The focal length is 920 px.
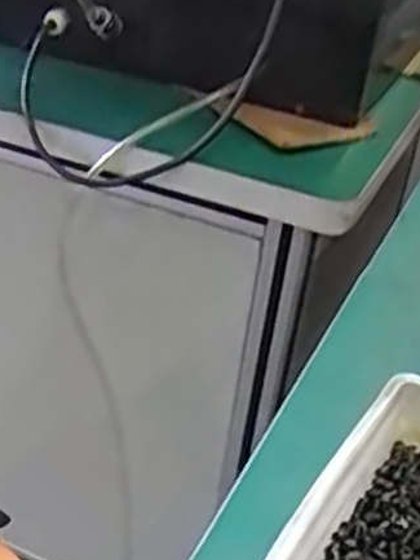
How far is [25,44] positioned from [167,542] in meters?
0.51

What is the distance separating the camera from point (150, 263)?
2.803ft

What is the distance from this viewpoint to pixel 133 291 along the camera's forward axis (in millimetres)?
860

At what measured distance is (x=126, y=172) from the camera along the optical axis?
0.80 metres

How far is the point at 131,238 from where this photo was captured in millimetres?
852

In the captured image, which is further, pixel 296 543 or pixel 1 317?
pixel 1 317

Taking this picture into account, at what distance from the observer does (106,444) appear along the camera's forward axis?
90.2 cm

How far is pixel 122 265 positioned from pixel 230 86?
185 millimetres

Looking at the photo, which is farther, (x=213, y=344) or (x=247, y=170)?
(x=213, y=344)

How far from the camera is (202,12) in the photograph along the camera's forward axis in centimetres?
85.9

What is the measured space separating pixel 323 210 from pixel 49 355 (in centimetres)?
32.3

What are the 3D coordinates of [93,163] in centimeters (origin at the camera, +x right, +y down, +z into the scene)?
(-10.2, -10.1, 81.6)

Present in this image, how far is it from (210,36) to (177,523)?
451 millimetres

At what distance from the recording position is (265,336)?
88.0 cm

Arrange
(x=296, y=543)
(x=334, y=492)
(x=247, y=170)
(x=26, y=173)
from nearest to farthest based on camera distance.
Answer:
(x=296, y=543), (x=334, y=492), (x=247, y=170), (x=26, y=173)

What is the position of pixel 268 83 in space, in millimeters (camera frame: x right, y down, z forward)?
(54, -186, 916)

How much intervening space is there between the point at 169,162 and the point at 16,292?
23.7cm

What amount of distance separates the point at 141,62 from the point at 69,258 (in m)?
0.20

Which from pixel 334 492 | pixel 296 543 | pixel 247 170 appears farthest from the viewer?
pixel 247 170

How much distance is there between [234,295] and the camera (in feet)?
2.81

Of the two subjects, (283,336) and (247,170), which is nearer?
(247,170)

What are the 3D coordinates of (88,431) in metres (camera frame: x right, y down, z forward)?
(-0.121, 0.151, 0.910)

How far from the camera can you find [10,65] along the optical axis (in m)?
0.93
